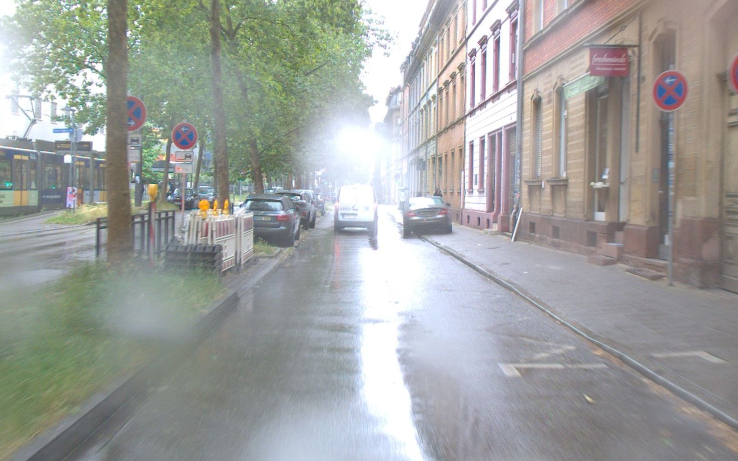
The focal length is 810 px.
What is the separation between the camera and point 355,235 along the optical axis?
31.7 m

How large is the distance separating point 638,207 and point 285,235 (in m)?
11.3

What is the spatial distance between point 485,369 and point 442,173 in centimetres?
3843

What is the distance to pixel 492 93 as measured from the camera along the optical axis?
29.3m

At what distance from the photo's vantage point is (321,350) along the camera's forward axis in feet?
27.1

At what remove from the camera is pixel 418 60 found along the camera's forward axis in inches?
2386

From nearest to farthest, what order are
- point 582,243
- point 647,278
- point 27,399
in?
point 27,399
point 647,278
point 582,243

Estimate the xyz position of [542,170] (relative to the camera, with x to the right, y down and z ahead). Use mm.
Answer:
(4678, -1538, 21882)

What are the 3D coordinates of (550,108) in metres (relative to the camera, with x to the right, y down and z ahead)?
(4.74, -3.04, 21.15)

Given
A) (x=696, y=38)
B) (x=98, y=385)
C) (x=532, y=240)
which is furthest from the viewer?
(x=532, y=240)

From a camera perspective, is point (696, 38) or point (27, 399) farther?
point (696, 38)

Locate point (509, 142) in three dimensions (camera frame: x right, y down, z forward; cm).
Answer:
(469, -281, 2708)

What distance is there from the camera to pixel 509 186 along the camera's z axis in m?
27.1

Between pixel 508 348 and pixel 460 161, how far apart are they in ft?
101

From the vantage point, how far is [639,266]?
13.9 meters

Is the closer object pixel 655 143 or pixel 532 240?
pixel 655 143

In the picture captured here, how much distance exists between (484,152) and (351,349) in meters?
24.8

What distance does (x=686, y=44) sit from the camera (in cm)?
1245

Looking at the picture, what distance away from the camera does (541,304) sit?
11.5m

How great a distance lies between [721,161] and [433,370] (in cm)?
688

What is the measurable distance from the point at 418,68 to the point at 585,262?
49498 mm

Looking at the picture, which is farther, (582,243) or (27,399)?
(582,243)

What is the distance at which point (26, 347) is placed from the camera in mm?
7027
